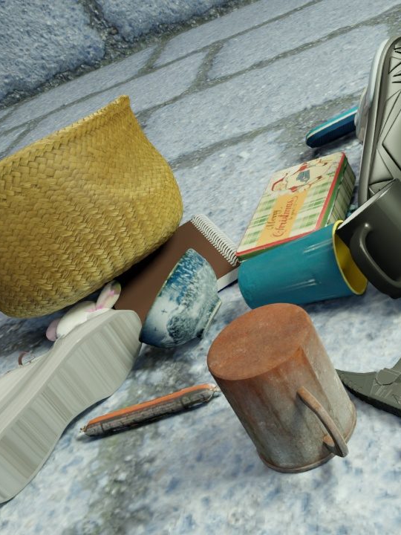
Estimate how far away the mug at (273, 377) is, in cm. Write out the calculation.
Edges: (244, 313), (320, 465)
Real size ≈ 13.3 cm
Size in the image = √((320 - 244)² + (465 - 313)²) = 170 px
Focal length ≈ 680 px
Distance from the camera = focal length × real size / size in the image = 680 × 13.3 / 170 = 53.2 cm
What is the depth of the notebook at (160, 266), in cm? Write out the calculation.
Edges: (114, 308), (215, 224)
Real size ≈ 17.3 cm
Size in the image = √((215 - 114)² + (308 - 224)²) = 131 px
Distance from the camera = focal length × real size / size in the image = 680 × 17.3 / 131 = 89.8 cm
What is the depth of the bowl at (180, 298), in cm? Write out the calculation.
Edges: (198, 253), (151, 345)
Real size ≈ 11.3 cm
Size in the image = √((198 - 151)² + (345 - 253)²) = 103 px
Distance from the camera = focal length × real size / size in the image = 680 × 11.3 / 103 = 74.6 cm
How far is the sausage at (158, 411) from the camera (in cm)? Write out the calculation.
Edges: (82, 431), (218, 388)
Real size ≈ 13.8 cm
Size in the image = √((218 - 82)² + (431 - 388)²) = 143 px
Distance from the camera = focal length × real size / size in the image = 680 × 13.8 / 143 = 65.6 cm
